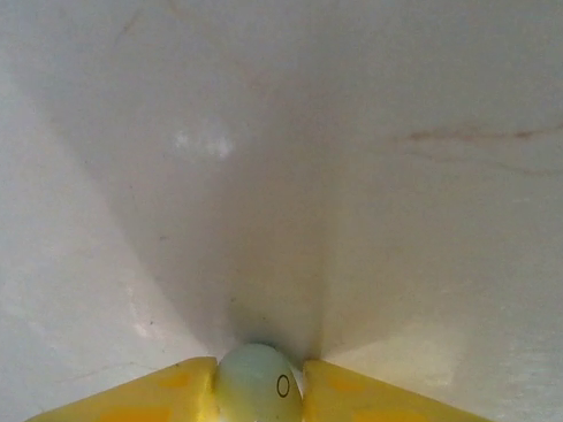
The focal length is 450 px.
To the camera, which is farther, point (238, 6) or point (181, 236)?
point (181, 236)

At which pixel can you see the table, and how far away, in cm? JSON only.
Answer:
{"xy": [406, 231], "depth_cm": 6.5}

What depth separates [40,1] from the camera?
0.06m

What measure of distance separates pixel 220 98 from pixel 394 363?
0.06m

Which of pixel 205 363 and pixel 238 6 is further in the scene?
pixel 205 363

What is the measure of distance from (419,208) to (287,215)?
0.063 feet

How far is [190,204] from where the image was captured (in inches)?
2.92

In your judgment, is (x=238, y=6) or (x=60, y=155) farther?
(x=60, y=155)

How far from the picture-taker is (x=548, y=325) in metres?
0.07

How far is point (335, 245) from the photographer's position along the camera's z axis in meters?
0.07

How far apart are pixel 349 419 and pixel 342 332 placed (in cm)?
1.7

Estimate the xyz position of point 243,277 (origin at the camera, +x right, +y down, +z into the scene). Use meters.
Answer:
(-0.007, 0.012, 0.080)

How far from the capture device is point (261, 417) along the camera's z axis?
7.9 centimetres

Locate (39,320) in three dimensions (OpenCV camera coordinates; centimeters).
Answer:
(-6.2, 2.8, 11.2)

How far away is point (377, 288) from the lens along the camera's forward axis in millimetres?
73

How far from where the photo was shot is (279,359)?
0.09 m

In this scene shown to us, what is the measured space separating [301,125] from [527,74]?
2.6 cm

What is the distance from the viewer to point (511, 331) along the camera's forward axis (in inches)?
2.74

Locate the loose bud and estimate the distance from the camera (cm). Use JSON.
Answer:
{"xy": [259, 397], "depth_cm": 7.9}
